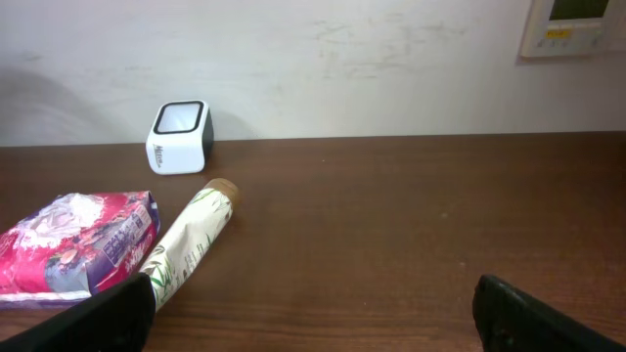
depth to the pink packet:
28.3 centimetres
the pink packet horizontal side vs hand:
left
